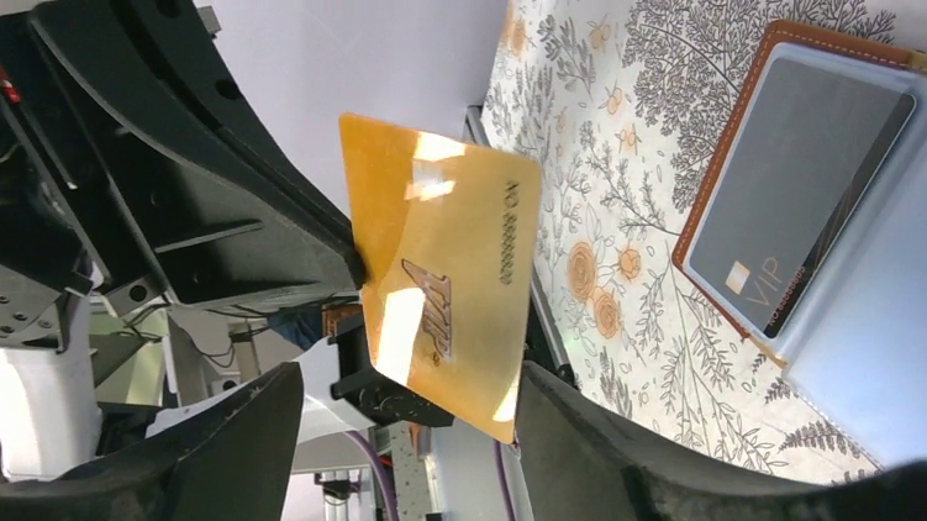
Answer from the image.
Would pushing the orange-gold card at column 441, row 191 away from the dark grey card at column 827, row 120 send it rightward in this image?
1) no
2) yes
1) no
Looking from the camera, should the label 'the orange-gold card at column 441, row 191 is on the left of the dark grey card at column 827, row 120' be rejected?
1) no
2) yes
1) no
